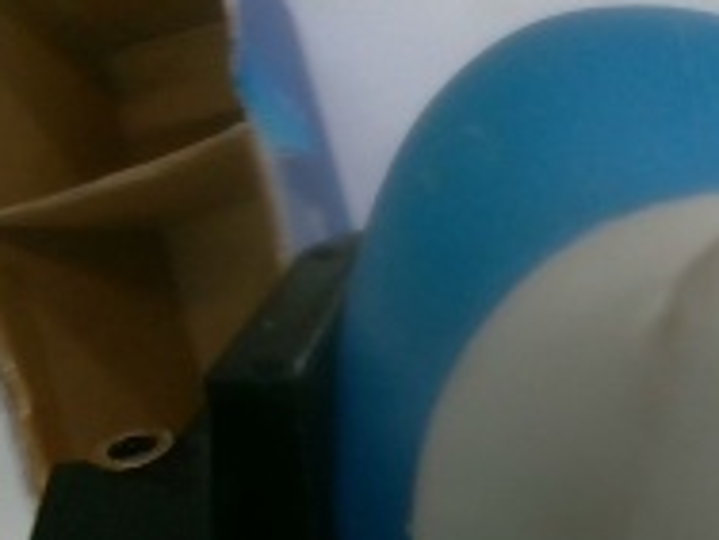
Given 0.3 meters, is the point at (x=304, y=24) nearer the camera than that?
No.
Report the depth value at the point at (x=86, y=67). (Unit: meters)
0.422
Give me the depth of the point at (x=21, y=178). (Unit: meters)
0.337
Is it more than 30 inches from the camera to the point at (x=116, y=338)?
No.
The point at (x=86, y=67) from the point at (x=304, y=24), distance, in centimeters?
10.4
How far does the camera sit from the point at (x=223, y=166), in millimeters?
314
